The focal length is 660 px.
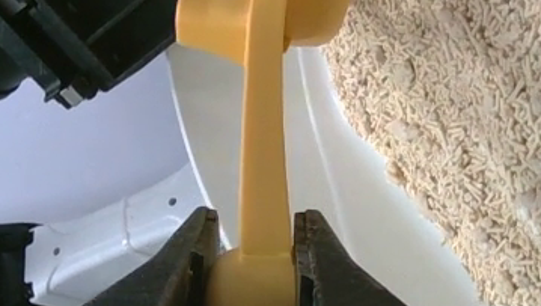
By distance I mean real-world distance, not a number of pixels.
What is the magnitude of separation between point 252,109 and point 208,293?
1.76 inches

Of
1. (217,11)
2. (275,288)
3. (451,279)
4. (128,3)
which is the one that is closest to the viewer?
(275,288)

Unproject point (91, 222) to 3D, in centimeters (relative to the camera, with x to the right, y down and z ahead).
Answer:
(-14.5, 5.6, 53.6)

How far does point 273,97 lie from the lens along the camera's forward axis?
0.143 meters

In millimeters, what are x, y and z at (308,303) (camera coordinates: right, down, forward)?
(6, 24, 105)

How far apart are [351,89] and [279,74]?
156 mm

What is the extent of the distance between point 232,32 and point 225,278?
0.253 ft

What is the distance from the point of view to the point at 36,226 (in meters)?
0.565

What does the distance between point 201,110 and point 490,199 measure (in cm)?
14.8

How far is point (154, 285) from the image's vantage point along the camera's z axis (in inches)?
3.82

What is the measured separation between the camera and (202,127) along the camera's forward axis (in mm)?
318

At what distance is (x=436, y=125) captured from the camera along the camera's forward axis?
0.236 meters

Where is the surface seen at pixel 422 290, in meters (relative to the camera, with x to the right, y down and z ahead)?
(0.060, 0.054, 0.255)

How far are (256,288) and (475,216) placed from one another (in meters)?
0.135

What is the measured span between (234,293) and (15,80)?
0.795ft

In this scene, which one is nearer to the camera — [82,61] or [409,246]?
[409,246]

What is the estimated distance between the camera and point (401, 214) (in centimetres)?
28.0

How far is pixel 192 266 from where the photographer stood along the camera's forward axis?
111 millimetres

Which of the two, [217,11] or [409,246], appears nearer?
[217,11]

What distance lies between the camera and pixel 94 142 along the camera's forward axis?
0.813 m

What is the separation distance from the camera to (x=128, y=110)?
31.34 inches

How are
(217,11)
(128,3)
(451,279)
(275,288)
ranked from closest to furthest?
(275,288), (217,11), (451,279), (128,3)

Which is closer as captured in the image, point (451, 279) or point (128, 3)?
point (451, 279)
